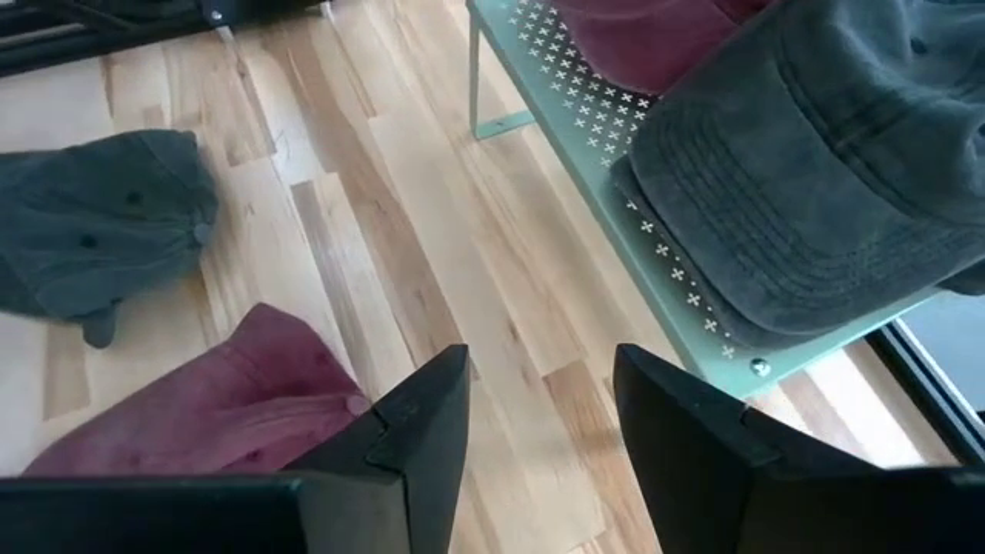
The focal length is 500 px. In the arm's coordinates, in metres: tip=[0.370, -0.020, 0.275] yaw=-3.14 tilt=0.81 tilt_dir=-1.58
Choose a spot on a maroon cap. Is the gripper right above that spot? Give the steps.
Maroon cap: pixel (254, 402)
Where the gripper would land: (512, 473)
Gap right in the image ≈ -0.182 m
Gap up in the image ≈ 0.041 m
Image right, in the arm's axes = (cos(yaw), sin(yaw)) = (cos(-3.14), sin(-3.14)) = (-1.000, -0.002)
Image up, in the arm's axes = (-sin(yaw), cos(yaw)) = (0.002, -1.000)
Move = gap right · image right + gap up · image up = -0.182 · (-1.000, -0.002) + 0.041 · (0.002, -1.000) = (0.182, -0.041) m
New position = tip + move = (0.370, -0.020) + (0.182, -0.041) = (0.552, -0.061) m
Length of the move = √(0.182² + (-0.041)²) = 0.187 m
Lined up (within 0.02 m)? 0.187 ≥ 0.02, so no
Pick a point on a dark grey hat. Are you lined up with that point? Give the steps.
Dark grey hat: pixel (111, 205)
Where the gripper would land: (512, 473)
Gap right in the image ≈ -0.323 m
Gap up in the image ≈ 0.192 m
Image right, in the arm's axes = (cos(yaw), sin(yaw)) = (cos(-3.14), sin(-3.14)) = (-1.000, -0.002)
Image up, in the arm's axes = (-sin(yaw), cos(yaw)) = (0.002, -1.000)
Move = gap right · image right + gap up · image up = -0.323 · (-1.000, -0.002) + 0.192 · (0.002, -1.000) = (0.323, -0.191) m
New position = tip + move = (0.370, -0.020) + (0.323, -0.191) = (0.693, -0.211) m
Length of the move = √(0.323² + (-0.191)²) = 0.375 m
Lined up (within 0.02 m)? 0.375 ≥ 0.02, so no
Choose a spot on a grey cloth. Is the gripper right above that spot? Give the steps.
Grey cloth: pixel (808, 151)
Where the gripper would land: (512, 473)
Gap right in the image ≈ 0.122 m
Gap up in the image ≈ 0.113 m
Image right, in the arm's axes = (cos(yaw), sin(yaw)) = (cos(-3.14), sin(-3.14)) = (-1.000, -0.002)
Image up, in the arm's axes = (-sin(yaw), cos(yaw)) = (0.002, -1.000)
Move = gap right · image right + gap up · image up = 0.122 · (-1.000, -0.002) + 0.113 · (0.002, -1.000) = (-0.122, -0.113) m
New position = tip + move = (0.370, -0.020) + (-0.122, -0.113) = (0.248, -0.133) m
Length of the move = √((-0.122)² + (-0.113)²) = 0.166 m
Lined up (within 0.02 m)? 0.166 ≥ 0.02, so no
